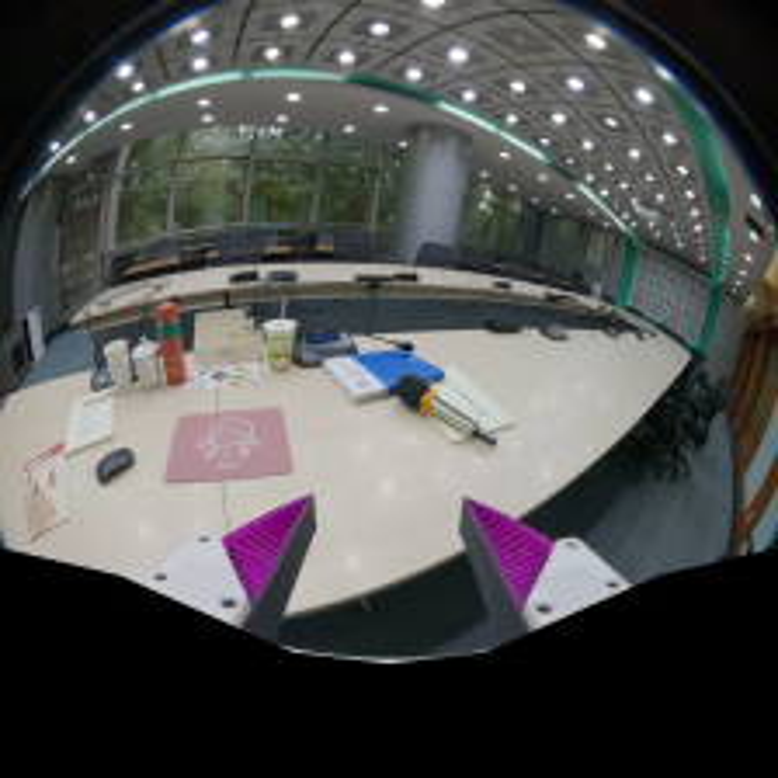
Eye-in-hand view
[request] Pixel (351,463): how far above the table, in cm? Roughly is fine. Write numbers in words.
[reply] zero centimetres
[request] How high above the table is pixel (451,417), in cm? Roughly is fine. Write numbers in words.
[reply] three centimetres
